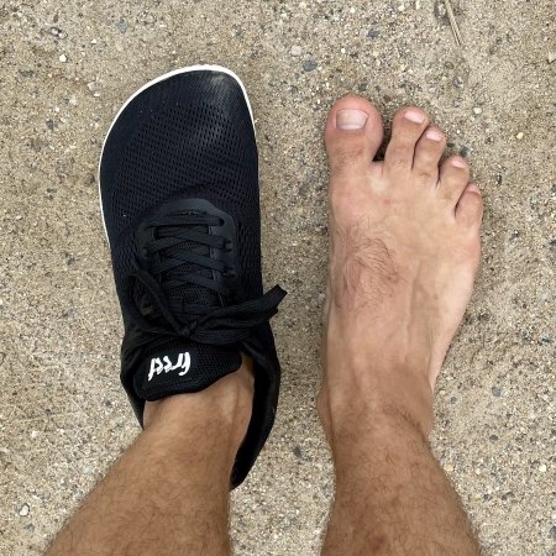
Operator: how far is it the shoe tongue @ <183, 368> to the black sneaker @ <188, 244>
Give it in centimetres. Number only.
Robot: 9.8
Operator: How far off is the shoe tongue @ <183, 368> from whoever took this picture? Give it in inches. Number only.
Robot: 24.2
